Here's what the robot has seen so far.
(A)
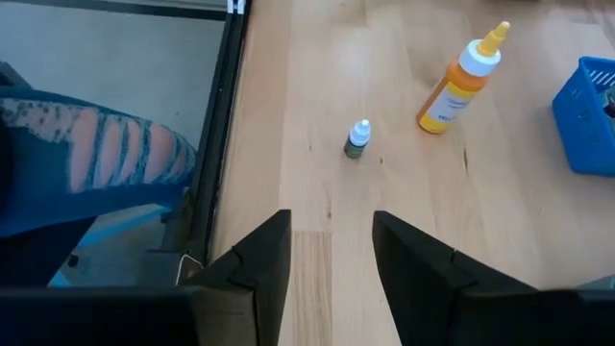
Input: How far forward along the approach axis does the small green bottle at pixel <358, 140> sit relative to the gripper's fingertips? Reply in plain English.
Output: Along where the gripper points, the separation between its tips and the small green bottle at pixel <358, 140> is 17.1 cm.
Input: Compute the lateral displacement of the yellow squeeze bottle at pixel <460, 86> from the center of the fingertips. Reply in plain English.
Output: Taken left-right from the claw, the yellow squeeze bottle at pixel <460, 86> is located 11.9 cm to the right.
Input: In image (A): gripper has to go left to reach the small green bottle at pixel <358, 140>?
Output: no
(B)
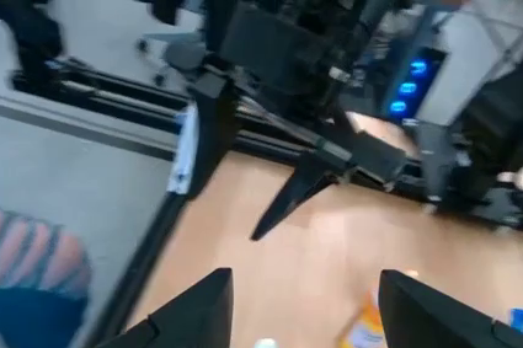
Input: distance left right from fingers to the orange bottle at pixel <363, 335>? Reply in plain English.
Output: For the fingers to line up with the orange bottle at pixel <363, 335>, the hand should shift 6.6 cm to the right.
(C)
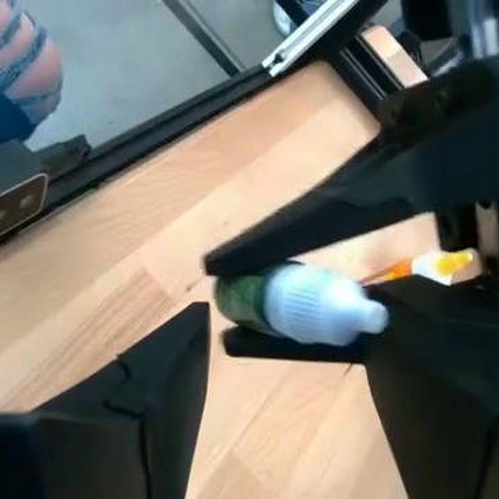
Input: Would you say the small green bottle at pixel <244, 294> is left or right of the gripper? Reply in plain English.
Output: The small green bottle at pixel <244, 294> is positioned to the gripper's left.
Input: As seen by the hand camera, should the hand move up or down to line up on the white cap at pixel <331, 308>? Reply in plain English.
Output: As shown by the wrist cam, the gripper reaches the white cap at pixel <331, 308> in aim by moving up.
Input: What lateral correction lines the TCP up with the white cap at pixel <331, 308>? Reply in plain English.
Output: Centering the tool tip on the white cap at pixel <331, 308> calls for a sideways translation of 0.7 cm to the right.
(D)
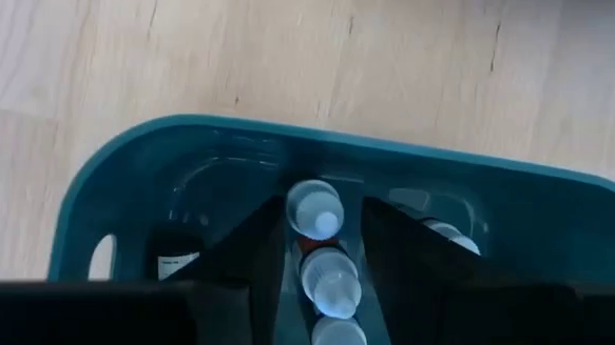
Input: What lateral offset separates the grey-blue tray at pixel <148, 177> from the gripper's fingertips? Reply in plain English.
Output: With respect to the gripper tips, the lateral displacement of the grey-blue tray at pixel <148, 177> is 5.6 cm to the left.
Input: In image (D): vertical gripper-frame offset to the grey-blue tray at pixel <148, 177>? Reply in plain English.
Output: The up/down offset of the grey-blue tray at pixel <148, 177> from the tool axis, in the gripper frame, is 1.1 cm up.
